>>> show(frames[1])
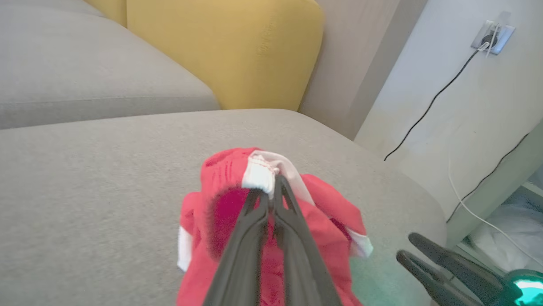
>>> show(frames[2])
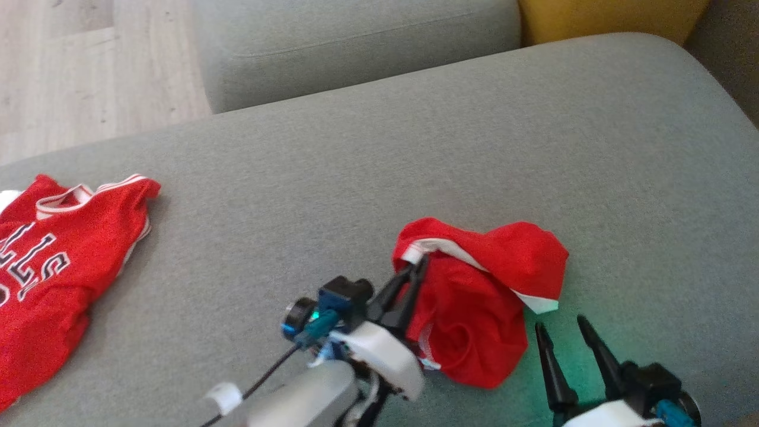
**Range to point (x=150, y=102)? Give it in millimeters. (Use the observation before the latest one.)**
559

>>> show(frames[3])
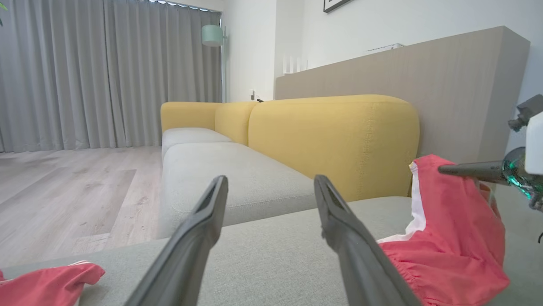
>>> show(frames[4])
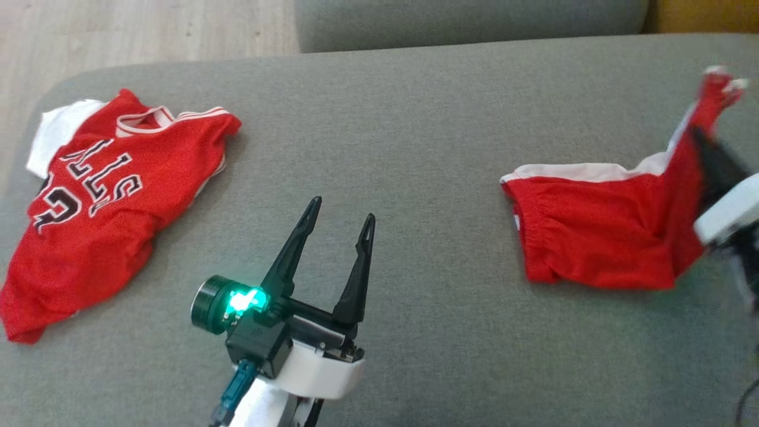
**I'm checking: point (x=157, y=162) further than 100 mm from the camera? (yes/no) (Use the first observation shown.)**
Yes.

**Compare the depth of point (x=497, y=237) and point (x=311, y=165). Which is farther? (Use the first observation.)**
point (x=497, y=237)

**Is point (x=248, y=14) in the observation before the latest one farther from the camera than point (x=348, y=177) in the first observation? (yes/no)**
Yes.

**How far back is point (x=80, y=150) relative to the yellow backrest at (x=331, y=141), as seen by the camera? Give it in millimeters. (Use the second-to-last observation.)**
2008

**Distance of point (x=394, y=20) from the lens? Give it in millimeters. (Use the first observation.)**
695

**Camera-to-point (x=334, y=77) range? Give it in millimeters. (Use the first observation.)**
814

